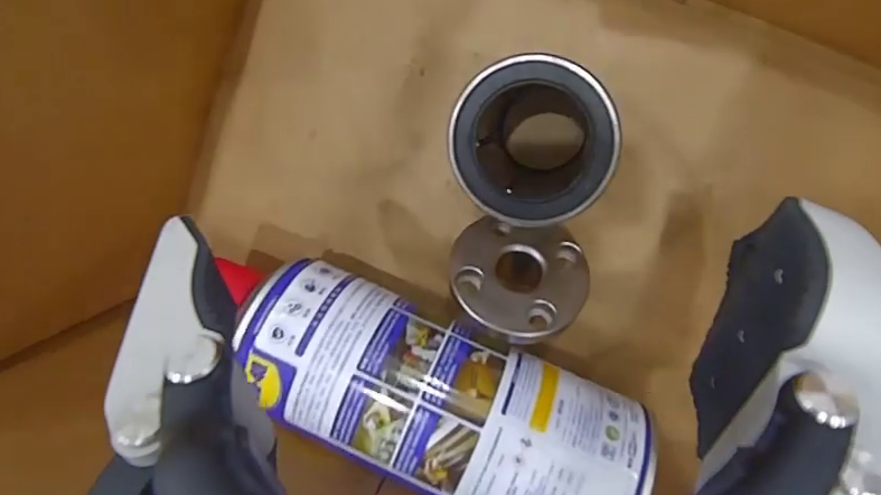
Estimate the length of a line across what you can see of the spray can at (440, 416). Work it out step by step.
Actual size ≈ 5.7 cm
Edges: (409, 485), (477, 336)
Size in the image = √((477 − 409)² + (485 − 336)²) = 164 px
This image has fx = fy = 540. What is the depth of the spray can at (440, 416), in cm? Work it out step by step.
Depth = focal length × actual size ÷ size in the image = 540 × 5.7 ÷ 164 = 18.8 cm
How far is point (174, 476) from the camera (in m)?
0.070
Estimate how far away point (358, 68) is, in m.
0.233
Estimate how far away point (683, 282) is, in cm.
22.4
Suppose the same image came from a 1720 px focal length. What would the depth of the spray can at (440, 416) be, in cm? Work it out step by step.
Depth = focal length × actual size ÷ size in the image = 1720 × 5.7 ÷ 164 = 59.8 cm
